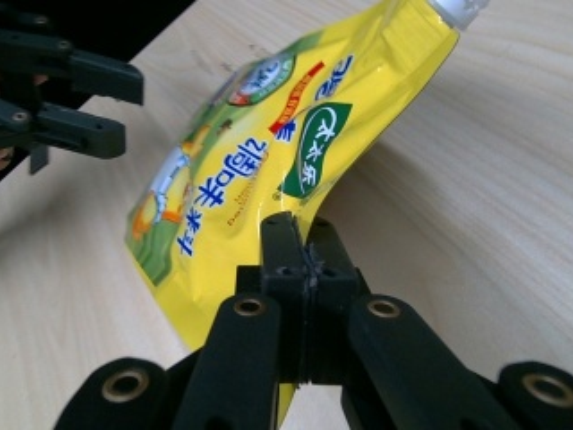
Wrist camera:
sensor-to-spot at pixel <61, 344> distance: 22.7 cm
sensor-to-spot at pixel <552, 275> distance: 14.9 cm
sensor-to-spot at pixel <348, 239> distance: 18.7 cm
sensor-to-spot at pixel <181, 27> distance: 34.9 cm
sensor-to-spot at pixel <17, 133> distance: 17.4 cm
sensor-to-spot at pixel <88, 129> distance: 18.2 cm
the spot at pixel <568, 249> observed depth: 15.0 cm
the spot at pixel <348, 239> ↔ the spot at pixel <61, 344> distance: 18.5 cm
